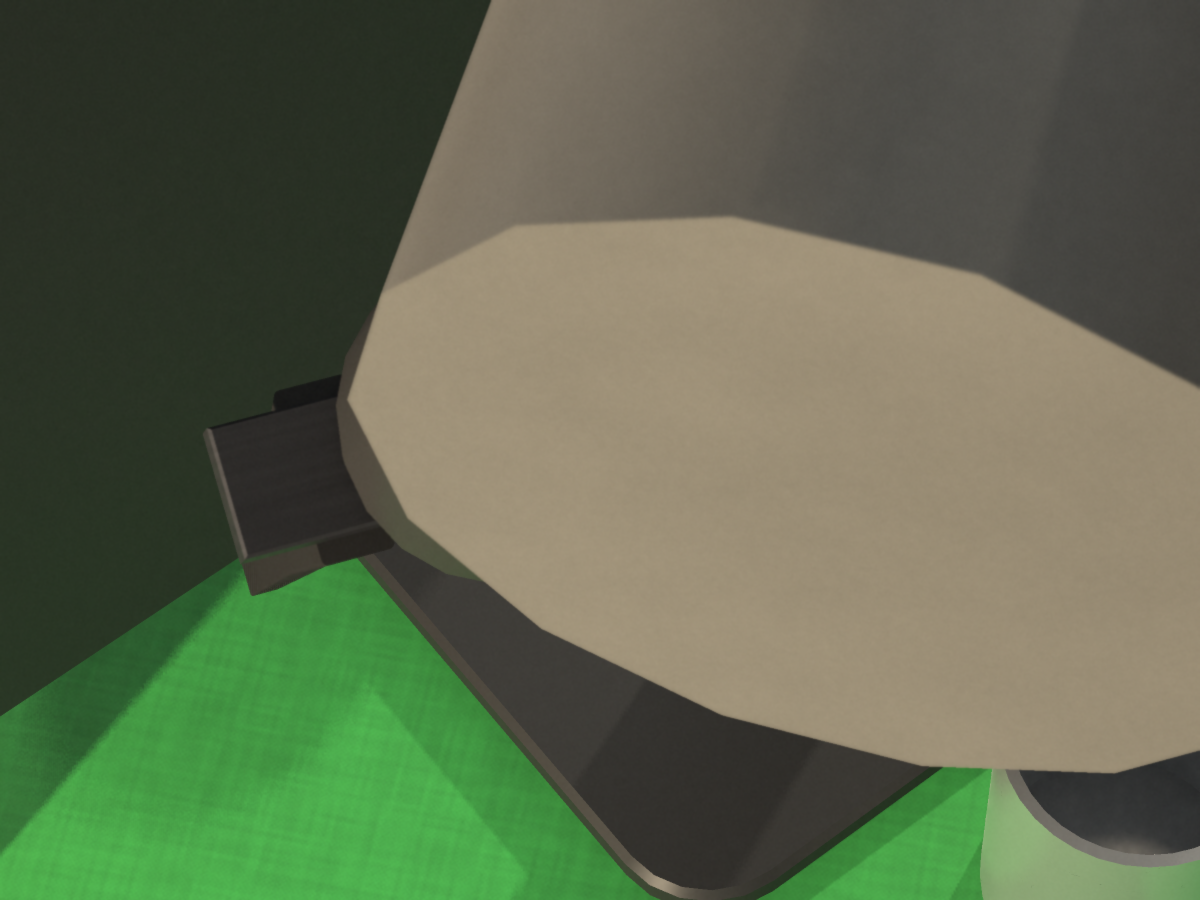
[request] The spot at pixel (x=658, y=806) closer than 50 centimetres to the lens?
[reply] No
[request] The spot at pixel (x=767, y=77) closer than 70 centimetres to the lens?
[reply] Yes
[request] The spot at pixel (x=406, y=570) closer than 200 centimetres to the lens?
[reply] Yes
